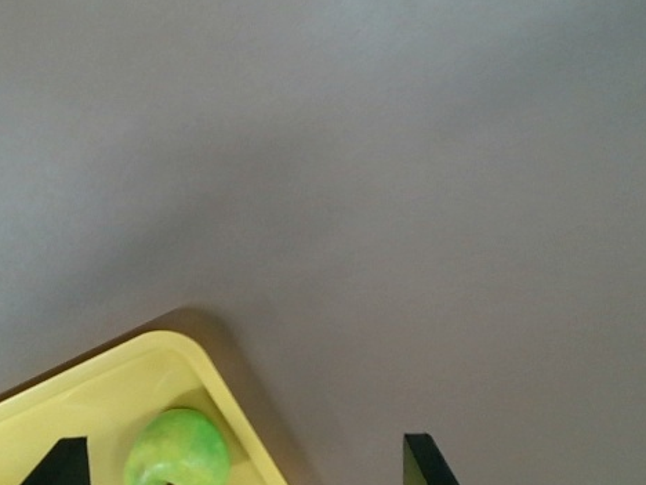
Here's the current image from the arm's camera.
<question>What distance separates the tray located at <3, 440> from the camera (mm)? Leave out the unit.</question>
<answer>436</answer>
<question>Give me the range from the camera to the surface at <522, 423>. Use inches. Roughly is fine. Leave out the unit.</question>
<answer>18</answer>
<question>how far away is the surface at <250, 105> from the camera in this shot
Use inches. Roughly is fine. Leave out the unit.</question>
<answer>15</answer>
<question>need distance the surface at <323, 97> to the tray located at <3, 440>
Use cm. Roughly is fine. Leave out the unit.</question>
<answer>39</answer>
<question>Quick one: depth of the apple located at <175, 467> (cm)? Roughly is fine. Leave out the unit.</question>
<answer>38</answer>
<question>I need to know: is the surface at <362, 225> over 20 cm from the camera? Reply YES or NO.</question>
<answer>YES</answer>
